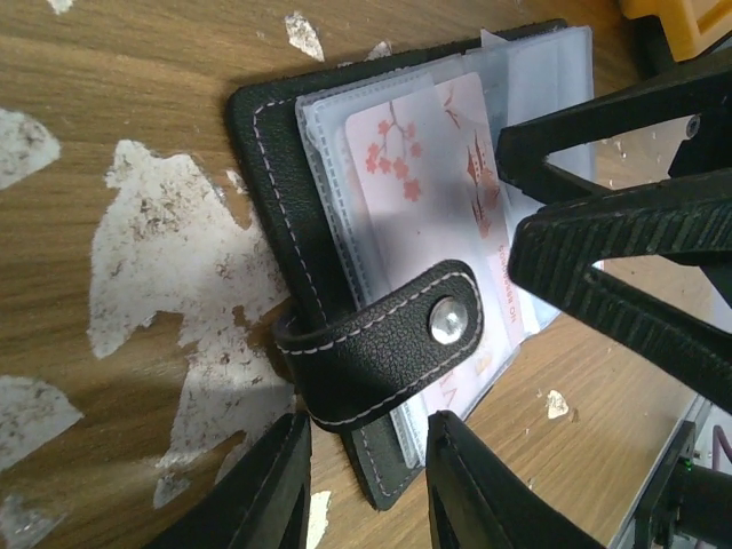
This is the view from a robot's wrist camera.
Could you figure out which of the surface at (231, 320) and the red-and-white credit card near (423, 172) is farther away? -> The red-and-white credit card near (423, 172), I'd say.
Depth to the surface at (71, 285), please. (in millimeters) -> Roughly 66 millimeters from the viewpoint.
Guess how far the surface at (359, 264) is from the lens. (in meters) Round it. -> 0.10 meters from the camera.
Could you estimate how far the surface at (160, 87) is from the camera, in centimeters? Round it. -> I'd say 7 centimeters.
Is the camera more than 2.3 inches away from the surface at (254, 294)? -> Yes.
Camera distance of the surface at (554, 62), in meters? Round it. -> Close to 0.15 meters.
